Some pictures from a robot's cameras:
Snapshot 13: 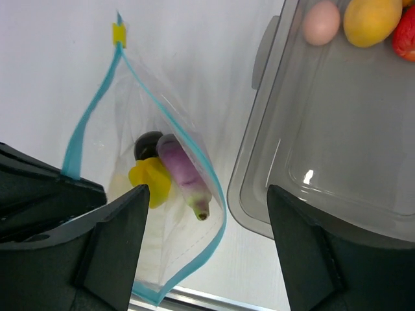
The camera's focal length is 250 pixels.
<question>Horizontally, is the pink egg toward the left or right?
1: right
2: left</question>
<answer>1</answer>
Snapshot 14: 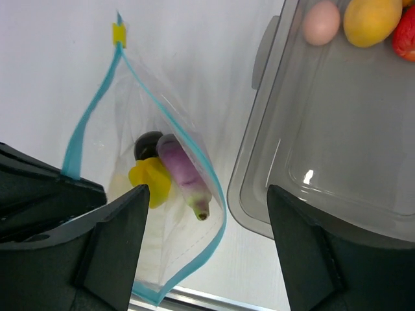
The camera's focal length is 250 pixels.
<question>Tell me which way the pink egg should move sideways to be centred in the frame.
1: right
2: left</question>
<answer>2</answer>
